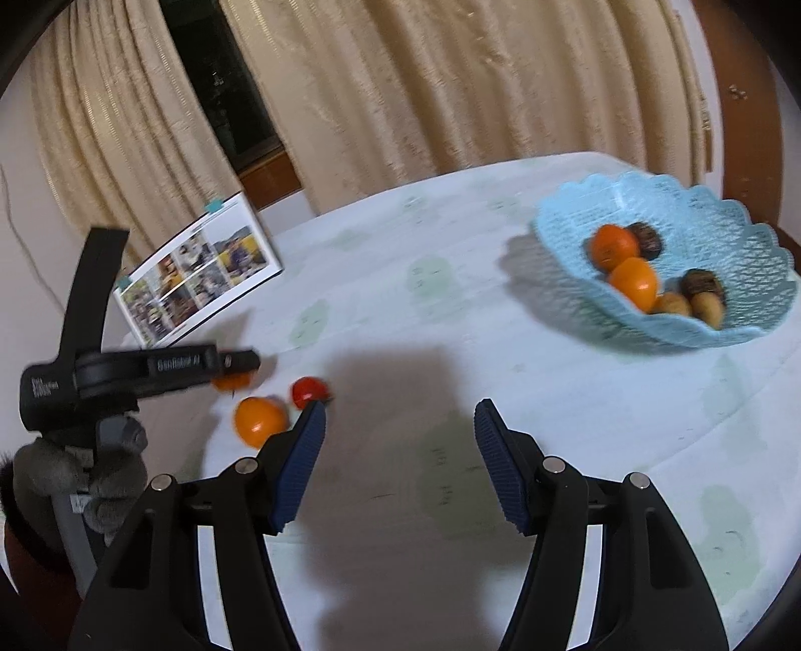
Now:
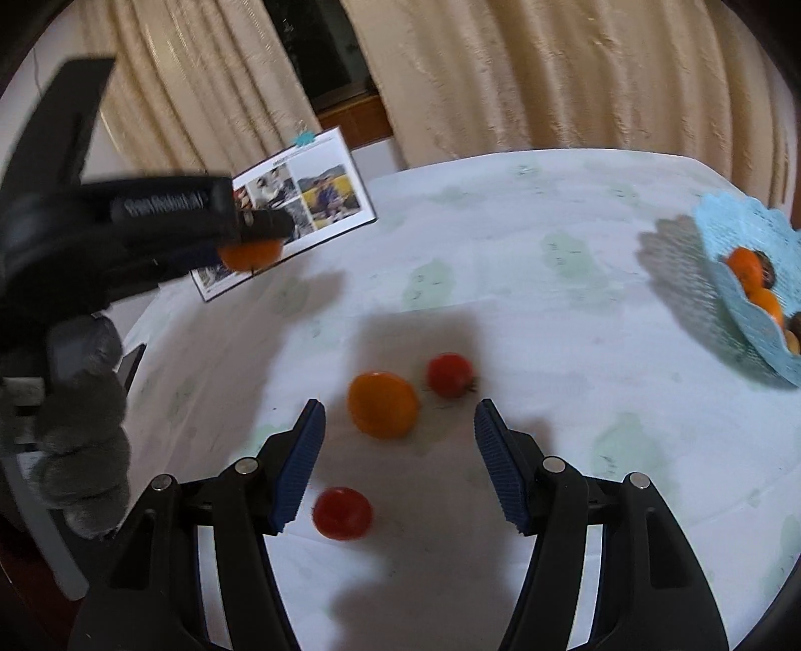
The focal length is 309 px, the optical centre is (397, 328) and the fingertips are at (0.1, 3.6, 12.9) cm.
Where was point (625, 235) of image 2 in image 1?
[493, 244]
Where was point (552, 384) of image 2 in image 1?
[392, 392]
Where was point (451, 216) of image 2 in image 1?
[340, 257]
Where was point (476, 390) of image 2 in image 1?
[331, 405]
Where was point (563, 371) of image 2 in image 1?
[404, 380]
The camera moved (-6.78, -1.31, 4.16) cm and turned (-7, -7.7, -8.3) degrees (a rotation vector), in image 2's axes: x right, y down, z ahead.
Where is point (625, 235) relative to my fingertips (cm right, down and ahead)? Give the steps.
Same point in image 1: (493, 244)
Lens distortion: too large to triangulate
Depth ~ 21.9 cm
Right of the camera ~ 21.2 cm
Down from the camera ~ -8.7 cm
Offset = (right, down, depth) - fingertips = (21.2, -8.7, 21.9) - (0.1, 3.6, 12.9) = (21.1, -12.3, 9.0) cm
Between the fingers? no
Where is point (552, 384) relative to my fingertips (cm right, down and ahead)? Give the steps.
Same point in image 1: (392, 392)
Lens distortion: too large to triangulate
Depth ~ 15.5 cm
Right of the camera ~ 8.7 cm
Down from the camera ~ 3.1 cm
Offset = (right, down, depth) - fingertips = (8.7, 3.1, 15.5) - (0.1, 3.6, 12.9) = (8.6, -0.5, 2.6) cm
Between the fingers? no
